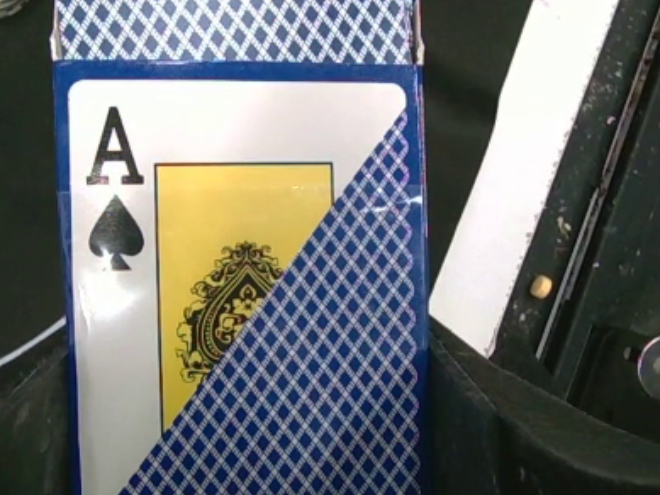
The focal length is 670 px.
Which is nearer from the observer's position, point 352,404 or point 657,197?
point 352,404

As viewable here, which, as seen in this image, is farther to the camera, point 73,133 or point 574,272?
point 574,272

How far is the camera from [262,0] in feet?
0.38

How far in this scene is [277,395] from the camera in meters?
0.11

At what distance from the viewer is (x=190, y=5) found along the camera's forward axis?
114mm

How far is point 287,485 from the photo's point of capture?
0.12 meters

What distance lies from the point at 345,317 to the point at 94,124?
0.178 ft

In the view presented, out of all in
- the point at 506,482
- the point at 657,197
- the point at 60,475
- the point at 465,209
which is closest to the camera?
the point at 506,482

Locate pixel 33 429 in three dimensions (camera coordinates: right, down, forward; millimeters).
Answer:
(-43, 27, 94)

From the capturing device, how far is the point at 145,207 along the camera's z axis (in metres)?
0.11

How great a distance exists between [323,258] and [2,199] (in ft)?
0.64

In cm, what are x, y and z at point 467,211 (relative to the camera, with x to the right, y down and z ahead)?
(6.0, -1.6, 29.7)

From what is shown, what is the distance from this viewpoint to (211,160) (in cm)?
11.4

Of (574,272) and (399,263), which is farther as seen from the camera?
(574,272)

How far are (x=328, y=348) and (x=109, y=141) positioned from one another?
0.05 meters

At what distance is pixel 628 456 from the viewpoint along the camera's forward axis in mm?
70

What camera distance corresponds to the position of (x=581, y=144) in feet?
1.02

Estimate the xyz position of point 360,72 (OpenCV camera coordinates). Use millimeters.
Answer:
(5, -31, 118)

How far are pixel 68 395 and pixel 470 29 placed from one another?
246mm

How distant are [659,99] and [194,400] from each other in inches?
11.30

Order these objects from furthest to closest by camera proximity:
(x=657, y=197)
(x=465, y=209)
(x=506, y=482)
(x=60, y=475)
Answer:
(x=657, y=197), (x=465, y=209), (x=60, y=475), (x=506, y=482)

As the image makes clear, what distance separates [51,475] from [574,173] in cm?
26.9

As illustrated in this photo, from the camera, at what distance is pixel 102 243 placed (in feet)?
0.36
